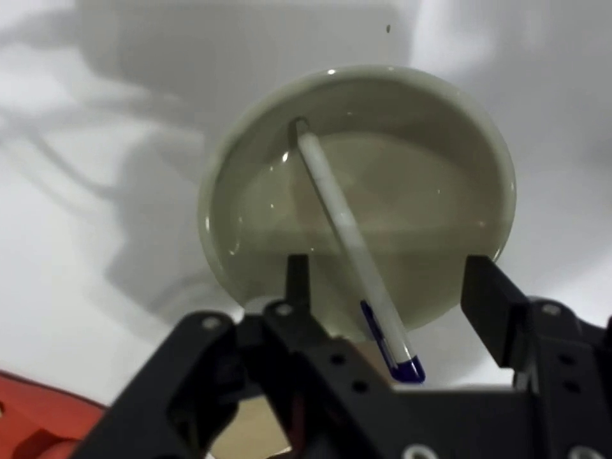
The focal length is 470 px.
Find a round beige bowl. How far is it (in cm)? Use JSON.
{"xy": [414, 145], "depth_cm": 23.0}
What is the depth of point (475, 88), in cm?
23.5
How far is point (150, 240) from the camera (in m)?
0.278
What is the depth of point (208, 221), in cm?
20.7
